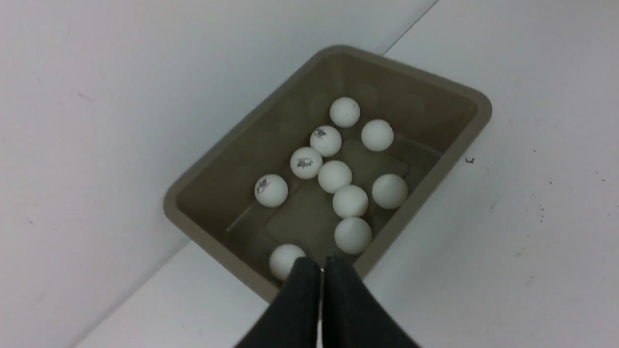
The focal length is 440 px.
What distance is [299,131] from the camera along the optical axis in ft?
1.879

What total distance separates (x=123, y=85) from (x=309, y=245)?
0.821 ft

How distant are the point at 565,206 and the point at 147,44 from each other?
0.446 m

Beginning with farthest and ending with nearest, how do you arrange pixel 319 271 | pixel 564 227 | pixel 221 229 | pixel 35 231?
1. pixel 221 229
2. pixel 564 227
3. pixel 35 231
4. pixel 319 271

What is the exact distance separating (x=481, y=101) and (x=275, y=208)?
0.853ft

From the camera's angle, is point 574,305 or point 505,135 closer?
point 574,305

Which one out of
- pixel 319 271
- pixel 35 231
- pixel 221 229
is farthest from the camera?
pixel 221 229

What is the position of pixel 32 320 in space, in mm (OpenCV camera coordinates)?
(-280, 148, 447)

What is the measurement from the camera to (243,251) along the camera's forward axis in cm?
50.7

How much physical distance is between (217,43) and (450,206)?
0.304 metres

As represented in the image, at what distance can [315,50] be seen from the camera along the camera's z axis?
55.4cm

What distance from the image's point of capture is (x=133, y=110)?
16.01 inches

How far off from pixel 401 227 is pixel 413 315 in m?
0.099

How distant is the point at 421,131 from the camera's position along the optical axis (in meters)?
0.531

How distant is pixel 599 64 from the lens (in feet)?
1.913

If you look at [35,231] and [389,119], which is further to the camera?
[389,119]

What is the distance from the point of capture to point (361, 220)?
46.2 centimetres

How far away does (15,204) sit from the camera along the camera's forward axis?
370 millimetres

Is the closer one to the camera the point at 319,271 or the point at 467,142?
the point at 319,271

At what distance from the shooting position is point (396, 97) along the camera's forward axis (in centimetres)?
52.5

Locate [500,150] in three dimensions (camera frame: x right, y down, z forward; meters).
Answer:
(0.229, -0.028, 0.531)

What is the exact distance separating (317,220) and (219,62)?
8.06 inches

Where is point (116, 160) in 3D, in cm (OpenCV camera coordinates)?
(-18.3, -1.3, 42.2)
